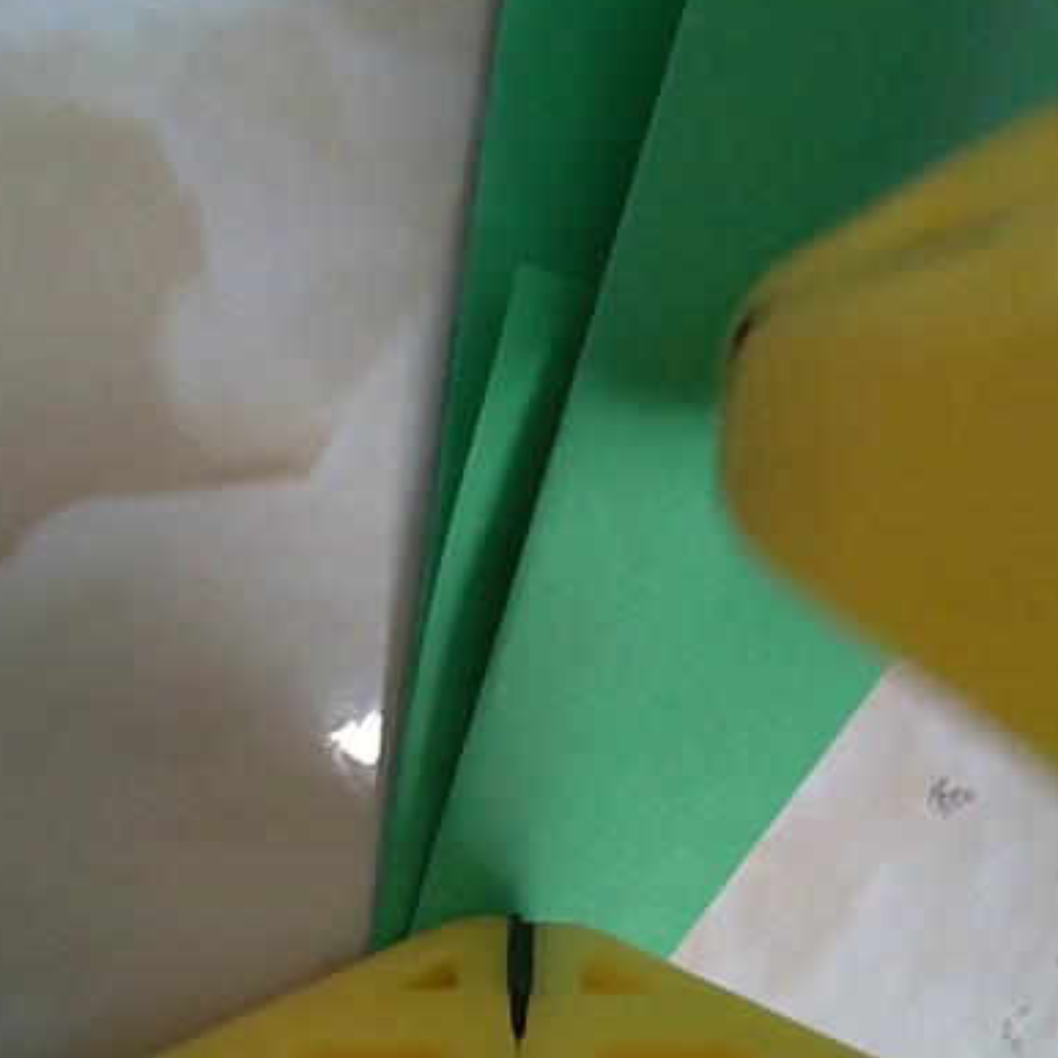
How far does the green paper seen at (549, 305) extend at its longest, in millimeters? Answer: Around 53 mm, longest side.
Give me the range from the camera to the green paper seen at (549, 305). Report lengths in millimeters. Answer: It's roughly 83 mm from the lens.
